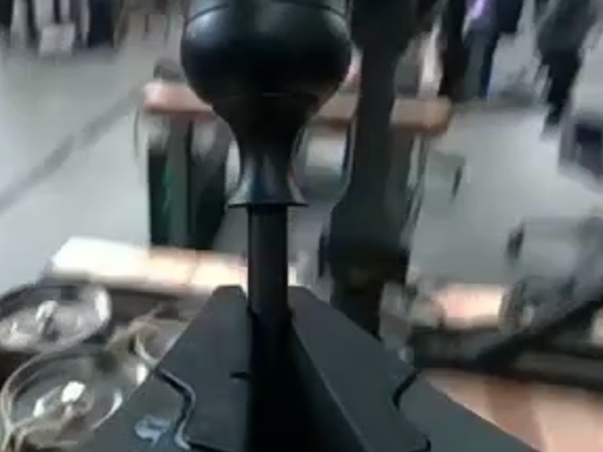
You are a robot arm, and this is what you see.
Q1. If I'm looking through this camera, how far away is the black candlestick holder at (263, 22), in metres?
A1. 0.092 m

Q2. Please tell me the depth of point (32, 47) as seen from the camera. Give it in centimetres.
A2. 564.8 cm

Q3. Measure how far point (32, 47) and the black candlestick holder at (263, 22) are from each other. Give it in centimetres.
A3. 622.2 cm

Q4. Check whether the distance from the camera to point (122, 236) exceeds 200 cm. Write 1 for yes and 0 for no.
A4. 1

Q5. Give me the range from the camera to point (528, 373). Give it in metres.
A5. 0.739 m

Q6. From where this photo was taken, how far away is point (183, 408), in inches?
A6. 2.6 in

